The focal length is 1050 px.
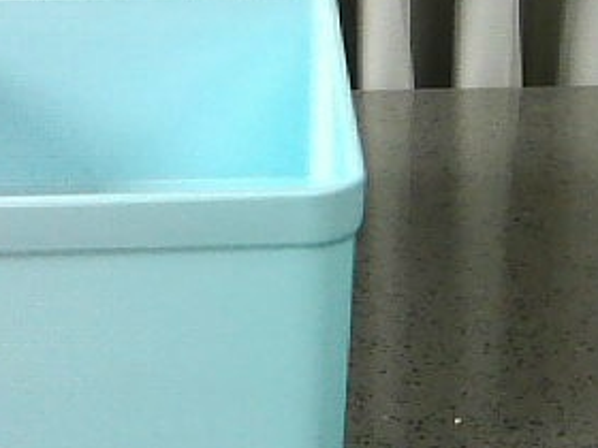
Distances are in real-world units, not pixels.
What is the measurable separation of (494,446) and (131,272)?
138mm

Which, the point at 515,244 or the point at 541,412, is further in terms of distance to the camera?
the point at 515,244

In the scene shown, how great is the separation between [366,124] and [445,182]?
4.62 inches

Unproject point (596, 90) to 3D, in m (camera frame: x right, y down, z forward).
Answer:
(0.210, -0.094, 0.733)

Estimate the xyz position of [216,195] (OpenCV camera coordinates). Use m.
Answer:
(-0.020, -0.007, 0.259)

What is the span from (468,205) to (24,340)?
0.31 meters

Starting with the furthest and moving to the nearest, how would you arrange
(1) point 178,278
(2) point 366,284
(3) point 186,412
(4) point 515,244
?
(4) point 515,244, (2) point 366,284, (3) point 186,412, (1) point 178,278

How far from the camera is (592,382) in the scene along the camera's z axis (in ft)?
1.20

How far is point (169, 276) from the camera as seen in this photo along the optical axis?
0.27 meters

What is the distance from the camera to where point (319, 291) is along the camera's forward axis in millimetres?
271

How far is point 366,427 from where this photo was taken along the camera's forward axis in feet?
1.15

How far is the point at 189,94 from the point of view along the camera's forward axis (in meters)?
0.57

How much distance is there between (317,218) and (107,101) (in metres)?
0.33

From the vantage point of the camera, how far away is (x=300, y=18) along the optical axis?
0.55 meters

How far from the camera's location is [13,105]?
569 millimetres

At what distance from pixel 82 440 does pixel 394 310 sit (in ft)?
0.56

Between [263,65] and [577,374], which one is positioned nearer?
[577,374]

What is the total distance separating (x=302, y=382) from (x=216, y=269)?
0.04 metres

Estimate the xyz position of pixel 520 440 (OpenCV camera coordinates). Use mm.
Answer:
(72, 71, 336)

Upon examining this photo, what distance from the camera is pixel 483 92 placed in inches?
29.42

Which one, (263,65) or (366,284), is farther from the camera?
(263,65)

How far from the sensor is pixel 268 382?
282mm

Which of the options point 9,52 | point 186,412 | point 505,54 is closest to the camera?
point 186,412
